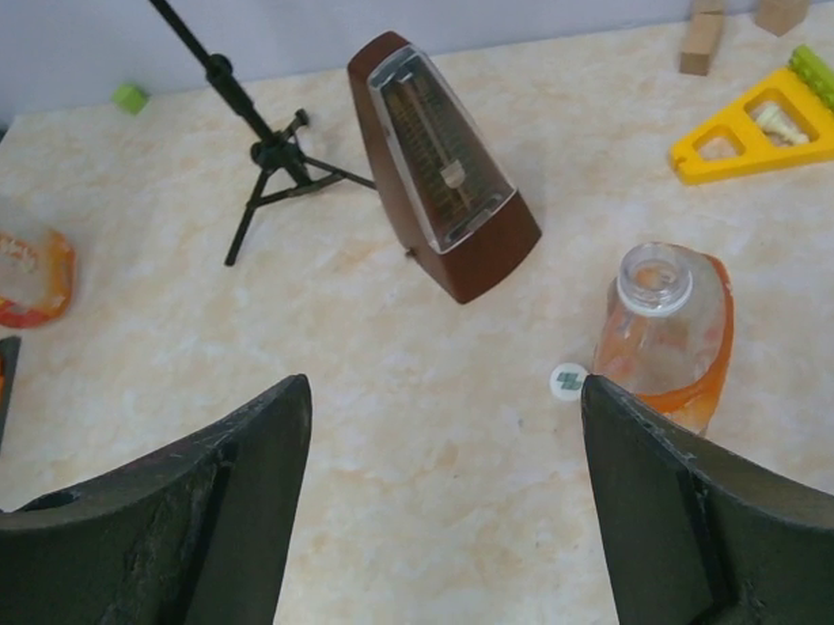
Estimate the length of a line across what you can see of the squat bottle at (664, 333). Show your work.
Real span: about 6.0 cm
Edges: (605, 319), (732, 350)
Apparent span = sqrt((732 - 605)^2 + (350 - 319)^2) = 131 px
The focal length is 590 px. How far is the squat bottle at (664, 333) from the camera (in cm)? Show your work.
Depth = focal length * real span / apparent span = 590 * 6.0 / 131 = 27.0 cm
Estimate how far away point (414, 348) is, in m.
0.476
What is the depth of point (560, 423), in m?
0.419
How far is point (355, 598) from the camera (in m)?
0.400
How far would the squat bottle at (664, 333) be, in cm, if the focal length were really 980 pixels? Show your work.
Depth = focal length * real span / apparent span = 980 * 6.0 / 131 = 44.9 cm
